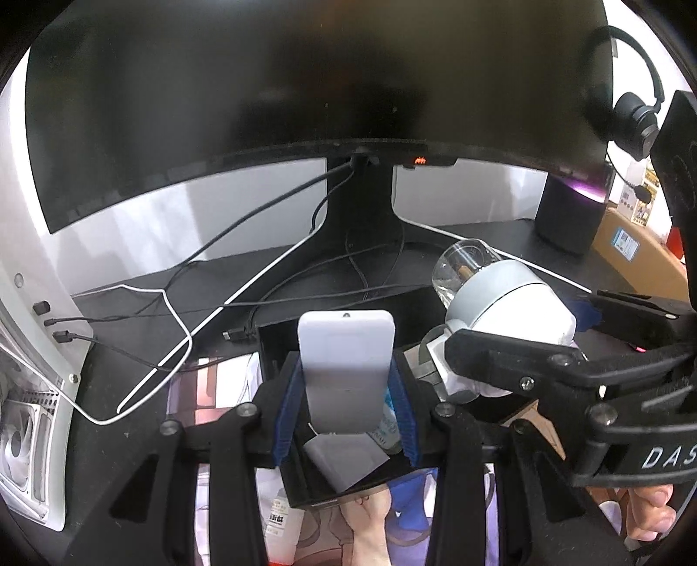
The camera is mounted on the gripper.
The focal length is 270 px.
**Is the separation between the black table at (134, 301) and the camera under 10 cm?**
No.

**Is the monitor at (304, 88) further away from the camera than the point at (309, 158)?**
No.

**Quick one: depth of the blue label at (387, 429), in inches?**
Approx. 6.3 in.

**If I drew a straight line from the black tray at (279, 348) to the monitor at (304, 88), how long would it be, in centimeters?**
Approx. 17.5 cm.

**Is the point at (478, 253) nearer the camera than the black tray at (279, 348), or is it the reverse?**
The point at (478, 253).

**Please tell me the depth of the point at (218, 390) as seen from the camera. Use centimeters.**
Approx. 20.9 cm.

